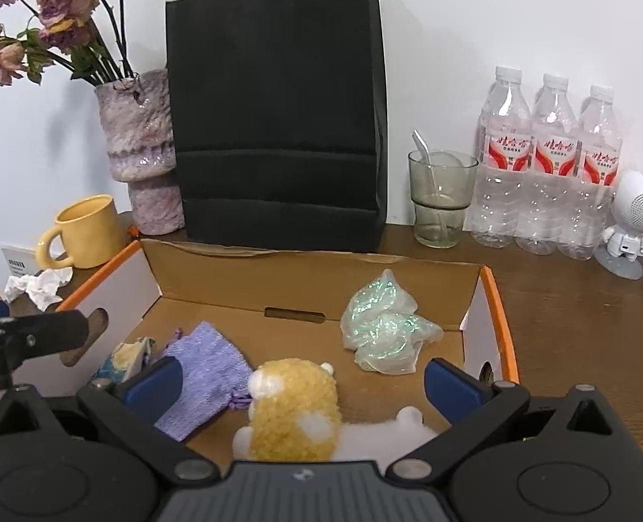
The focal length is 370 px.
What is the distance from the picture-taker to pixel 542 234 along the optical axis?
42.7 centimetres

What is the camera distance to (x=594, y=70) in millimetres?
330

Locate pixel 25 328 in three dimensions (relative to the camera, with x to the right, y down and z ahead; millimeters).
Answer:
(-122, 27, 116)

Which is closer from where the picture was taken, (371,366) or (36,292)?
(371,366)

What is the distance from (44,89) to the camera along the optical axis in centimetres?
57.0

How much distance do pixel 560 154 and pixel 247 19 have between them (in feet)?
1.259

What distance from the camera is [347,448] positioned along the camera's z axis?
6.77 inches

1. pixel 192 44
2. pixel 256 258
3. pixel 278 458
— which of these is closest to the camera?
pixel 278 458

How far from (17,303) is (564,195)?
0.731 m

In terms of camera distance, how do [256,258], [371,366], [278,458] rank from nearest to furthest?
1. [278,458]
2. [371,366]
3. [256,258]

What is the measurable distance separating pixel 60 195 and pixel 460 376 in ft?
2.980

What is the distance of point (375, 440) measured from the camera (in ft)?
0.582

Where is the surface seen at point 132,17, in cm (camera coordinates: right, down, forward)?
(-30.1, -40.1, 45.1)

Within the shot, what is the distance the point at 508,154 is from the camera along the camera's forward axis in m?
0.378

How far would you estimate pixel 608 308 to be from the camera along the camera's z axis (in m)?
0.324

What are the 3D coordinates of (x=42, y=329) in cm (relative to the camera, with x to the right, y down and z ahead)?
(-12.0, 2.9, 12.6)

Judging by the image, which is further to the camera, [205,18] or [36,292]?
[36,292]

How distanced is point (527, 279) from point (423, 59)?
0.963 ft

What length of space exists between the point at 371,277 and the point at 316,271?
0.047 m

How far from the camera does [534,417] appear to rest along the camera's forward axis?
75mm

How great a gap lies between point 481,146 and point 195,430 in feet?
1.371

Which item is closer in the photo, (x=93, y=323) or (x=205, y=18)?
(x=93, y=323)

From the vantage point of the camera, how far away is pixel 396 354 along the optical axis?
258 mm
